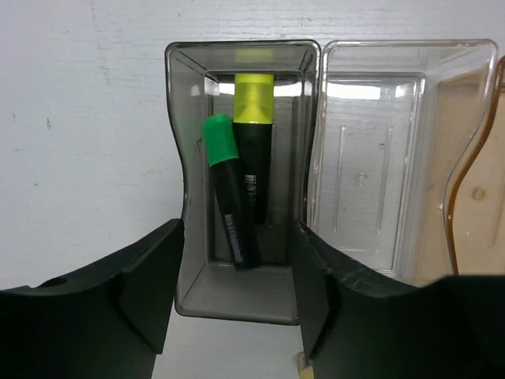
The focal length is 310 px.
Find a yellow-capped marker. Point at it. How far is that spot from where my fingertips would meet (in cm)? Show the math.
Where the fingertips would meet: pixel (235, 227), depth ≈ 14.9 cm
Yellow-capped marker: pixel (253, 103), depth ≈ 20.5 cm
Ahead = object depth - fingertip depth = 20.5 - 14.9 = 5.6 cm
Right of the fingertips ≈ 1.0 cm
Down from the fingertips ≈ -7.6 cm
Distance = √(ahead² + right² + down²) = √(5.6² + 1.0² + (-7.6)²) = 9.5 cm
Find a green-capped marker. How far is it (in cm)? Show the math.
Pixel: (220, 142)
Edges: (213, 116), (247, 267)
Size in the image = √((247 - 213)² + (267 - 116)²) = 155 px
Real size ≈ 10.2 cm
Distance from the camera = focal length · real size / size in the image = 310 · 10.2 / 155 = 20.4 cm
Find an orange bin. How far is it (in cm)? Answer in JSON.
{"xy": [473, 205], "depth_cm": 22.0}
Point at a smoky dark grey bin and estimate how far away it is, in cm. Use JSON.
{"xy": [194, 189], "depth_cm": 21.3}
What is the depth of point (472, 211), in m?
0.221
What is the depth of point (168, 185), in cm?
24.6
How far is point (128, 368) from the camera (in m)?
0.083
